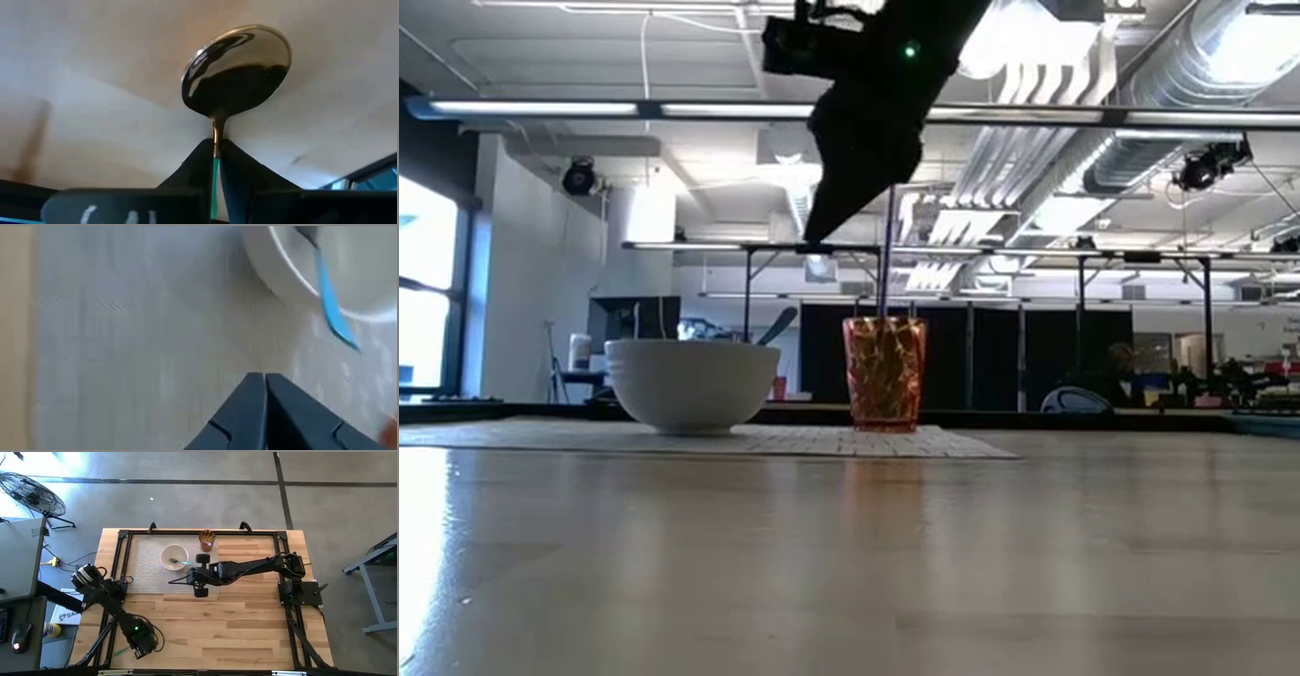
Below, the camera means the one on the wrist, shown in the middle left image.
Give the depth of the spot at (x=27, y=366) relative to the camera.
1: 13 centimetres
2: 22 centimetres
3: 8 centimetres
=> 2
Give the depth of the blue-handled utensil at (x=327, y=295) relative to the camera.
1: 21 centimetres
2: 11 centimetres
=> 1
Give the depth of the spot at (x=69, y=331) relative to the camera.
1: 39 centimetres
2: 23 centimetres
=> 2
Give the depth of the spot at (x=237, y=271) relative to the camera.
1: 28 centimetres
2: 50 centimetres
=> 1
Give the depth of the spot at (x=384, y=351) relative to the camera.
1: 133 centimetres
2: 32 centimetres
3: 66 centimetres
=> 2
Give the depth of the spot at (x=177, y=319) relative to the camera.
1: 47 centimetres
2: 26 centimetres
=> 2
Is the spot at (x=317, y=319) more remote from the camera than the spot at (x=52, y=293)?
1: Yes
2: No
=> 1
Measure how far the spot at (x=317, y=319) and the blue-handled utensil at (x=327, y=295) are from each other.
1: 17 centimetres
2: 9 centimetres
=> 2
